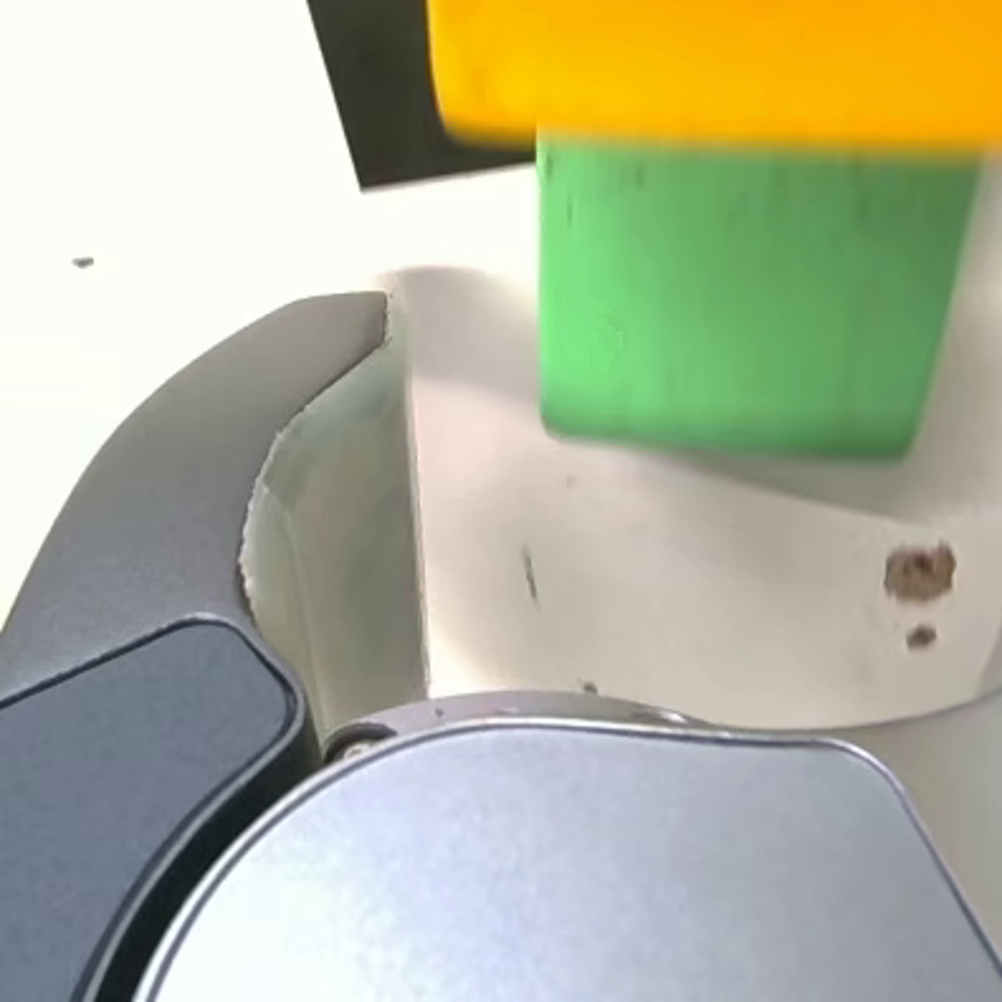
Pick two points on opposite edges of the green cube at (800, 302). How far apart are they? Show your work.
Physical size: about 4.1 cm
Edge pixels: (539, 292), (949, 309)
Size in pixels = sqrt((949 - 539)^2 + (309 - 292)^2) = 410 px
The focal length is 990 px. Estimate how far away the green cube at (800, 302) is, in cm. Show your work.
Distance = focal length * physical size / size in pixels = 990 * 4.1 / 410 = 9.9 cm
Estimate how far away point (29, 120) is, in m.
0.15
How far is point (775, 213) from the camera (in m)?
0.10
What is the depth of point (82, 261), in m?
0.17
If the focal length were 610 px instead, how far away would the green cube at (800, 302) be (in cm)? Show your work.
Distance = focal length * physical size / size in pixels = 610 * 4.1 / 410 = 6.1 cm
